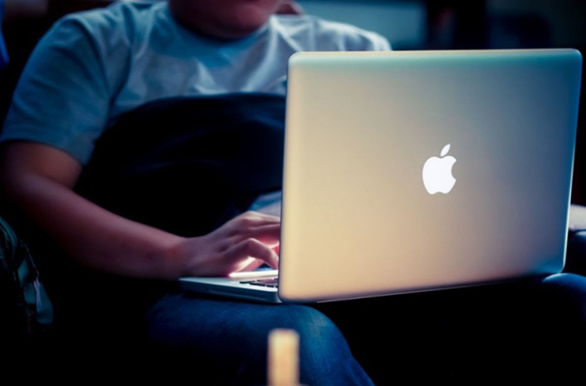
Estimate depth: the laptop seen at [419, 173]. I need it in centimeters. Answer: I'd say 141.1cm.
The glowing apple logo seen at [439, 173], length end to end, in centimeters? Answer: That's around 5.1cm.
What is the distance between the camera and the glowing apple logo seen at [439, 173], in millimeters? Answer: Approximately 1430mm.
